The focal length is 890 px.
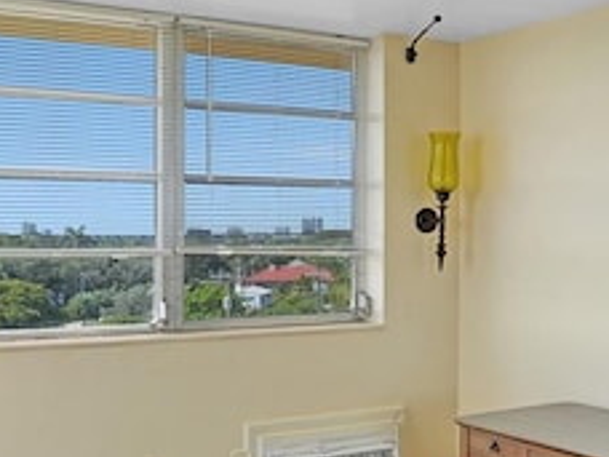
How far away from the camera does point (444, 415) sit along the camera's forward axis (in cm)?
448

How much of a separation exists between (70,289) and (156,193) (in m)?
0.57

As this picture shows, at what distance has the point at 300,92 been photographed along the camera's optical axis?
429cm

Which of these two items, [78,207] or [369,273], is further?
[369,273]

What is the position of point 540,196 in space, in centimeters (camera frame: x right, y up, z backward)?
(106, 14, -416)

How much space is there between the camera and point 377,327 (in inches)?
168

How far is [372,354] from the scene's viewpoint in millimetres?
4249

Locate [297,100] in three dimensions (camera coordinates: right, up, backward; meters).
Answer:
(-0.04, 0.61, -4.29)

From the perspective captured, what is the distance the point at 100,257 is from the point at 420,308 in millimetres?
1610

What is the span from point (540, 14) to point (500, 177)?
0.78 metres

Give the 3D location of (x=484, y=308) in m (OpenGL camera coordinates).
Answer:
(0.87, -0.39, -4.43)

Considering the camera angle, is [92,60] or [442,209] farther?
[442,209]

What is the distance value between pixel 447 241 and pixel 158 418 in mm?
1730

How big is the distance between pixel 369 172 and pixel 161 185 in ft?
3.57

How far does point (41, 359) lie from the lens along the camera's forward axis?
135 inches

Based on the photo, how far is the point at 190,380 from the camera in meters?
3.76

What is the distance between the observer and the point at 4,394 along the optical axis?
3.34 m

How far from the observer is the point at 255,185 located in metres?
4.16

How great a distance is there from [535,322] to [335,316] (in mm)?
922

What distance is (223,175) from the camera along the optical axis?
13.3 feet
